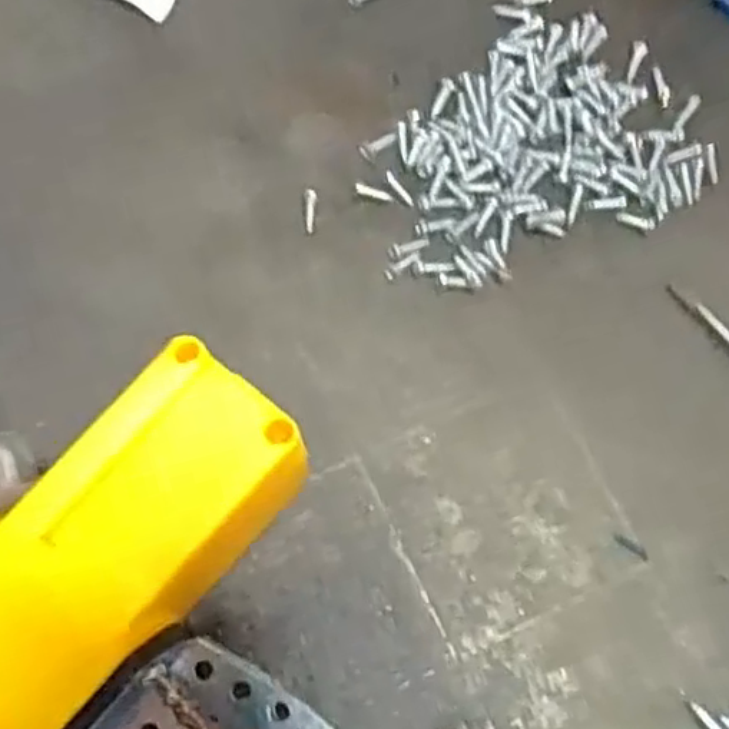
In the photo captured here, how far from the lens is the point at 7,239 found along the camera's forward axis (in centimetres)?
30.1

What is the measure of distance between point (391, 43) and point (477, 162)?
5.5 centimetres

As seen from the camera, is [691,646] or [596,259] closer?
[691,646]

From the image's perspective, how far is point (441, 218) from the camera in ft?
1.029

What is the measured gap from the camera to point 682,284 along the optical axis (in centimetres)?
31.3

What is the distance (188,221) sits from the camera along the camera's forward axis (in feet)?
1.006

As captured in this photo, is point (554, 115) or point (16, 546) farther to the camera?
point (554, 115)

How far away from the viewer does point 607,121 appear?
32.9cm

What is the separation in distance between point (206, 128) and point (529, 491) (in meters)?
0.162

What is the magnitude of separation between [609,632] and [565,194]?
5.69 inches

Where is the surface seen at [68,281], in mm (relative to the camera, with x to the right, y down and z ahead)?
(-99, -27, 300)

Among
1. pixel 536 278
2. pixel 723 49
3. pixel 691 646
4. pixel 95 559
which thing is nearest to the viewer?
pixel 95 559

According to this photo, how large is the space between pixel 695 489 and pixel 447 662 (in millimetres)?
95

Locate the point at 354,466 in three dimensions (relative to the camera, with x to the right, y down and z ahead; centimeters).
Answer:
(-0.4, 3.3, 28.6)

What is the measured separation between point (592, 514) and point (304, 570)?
0.091 meters

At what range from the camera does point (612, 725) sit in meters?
0.268

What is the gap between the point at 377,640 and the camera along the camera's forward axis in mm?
272

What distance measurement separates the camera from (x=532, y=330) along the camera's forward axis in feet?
1.004

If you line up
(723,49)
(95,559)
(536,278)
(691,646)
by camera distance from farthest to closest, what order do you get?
(723,49), (536,278), (691,646), (95,559)

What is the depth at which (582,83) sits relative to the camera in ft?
1.087

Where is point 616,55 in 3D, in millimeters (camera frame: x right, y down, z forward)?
(88, -108, 338)

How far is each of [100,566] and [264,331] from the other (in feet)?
0.348
